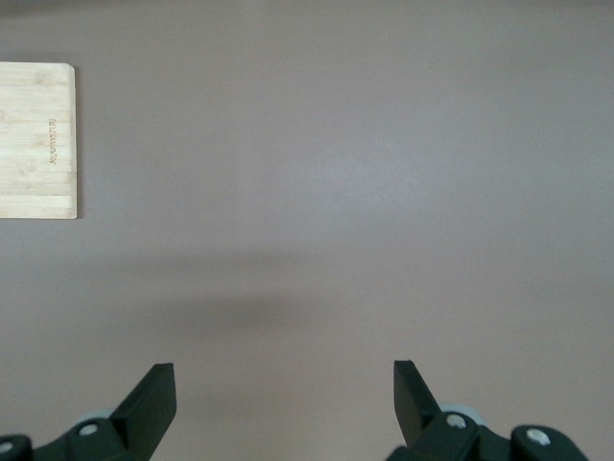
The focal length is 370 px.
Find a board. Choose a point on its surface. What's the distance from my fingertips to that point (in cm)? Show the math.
Where the fingertips would meet: at (284, 367), depth ≈ 16.4 cm
Board: at (36, 90), depth ≈ 56.4 cm
Ahead = object depth − fingertip depth = 56.4 − 16.4 = 40.0 cm
Right of the fingertips ≈ -40.7 cm
Down from the fingertips ≈ -27.6 cm
Straight-line distance = √(ahead² + right² + down²) = √(40.0² + (-40.7)² + (-27.6)²) = 63.4 cm
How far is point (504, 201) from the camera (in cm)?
59.0
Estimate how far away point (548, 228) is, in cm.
59.3
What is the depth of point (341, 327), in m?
0.602
